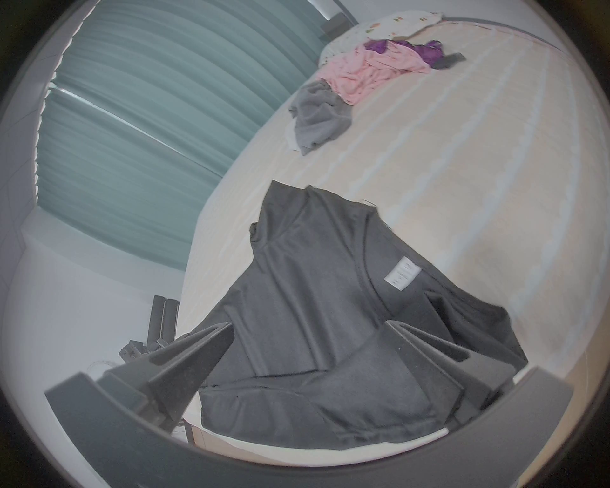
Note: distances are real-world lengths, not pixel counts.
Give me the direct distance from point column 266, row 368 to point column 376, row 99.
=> About 55.5 cm.
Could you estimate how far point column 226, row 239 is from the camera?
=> About 51.6 cm.
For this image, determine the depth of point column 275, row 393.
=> About 18.0 cm.
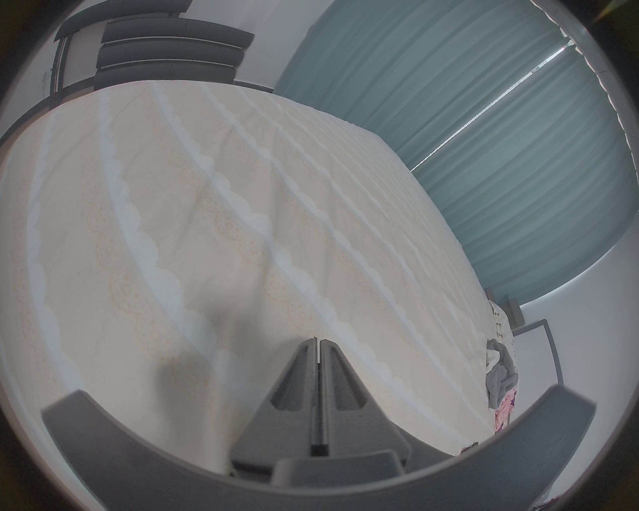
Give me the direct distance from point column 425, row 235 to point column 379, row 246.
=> About 26.6 cm.
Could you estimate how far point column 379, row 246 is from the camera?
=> About 23.0 cm.
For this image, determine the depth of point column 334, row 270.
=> About 15.8 cm.
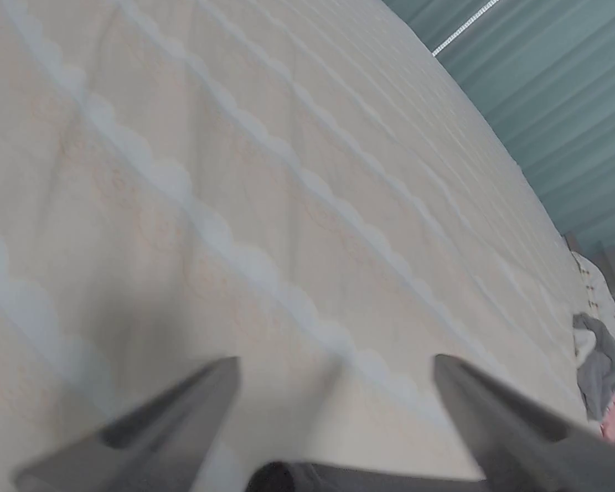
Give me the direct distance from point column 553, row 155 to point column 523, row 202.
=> About 86.9 cm.
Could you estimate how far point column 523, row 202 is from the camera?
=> About 65.7 cm.
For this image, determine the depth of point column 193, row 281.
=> About 11.5 cm.
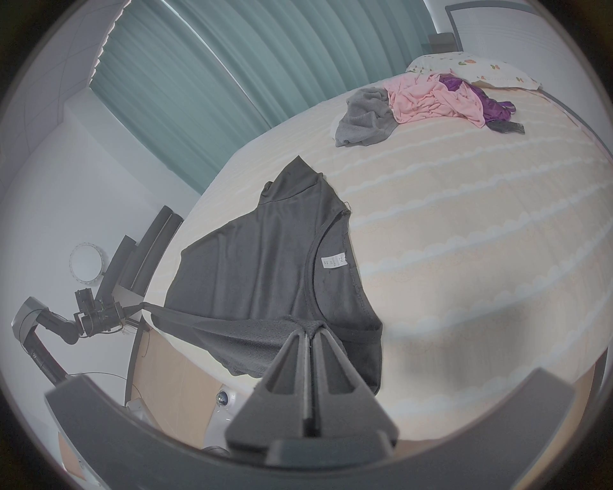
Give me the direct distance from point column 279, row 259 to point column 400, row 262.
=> About 18.4 cm.
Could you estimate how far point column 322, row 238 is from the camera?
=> About 25.2 cm.
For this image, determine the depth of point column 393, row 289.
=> About 16.8 cm.
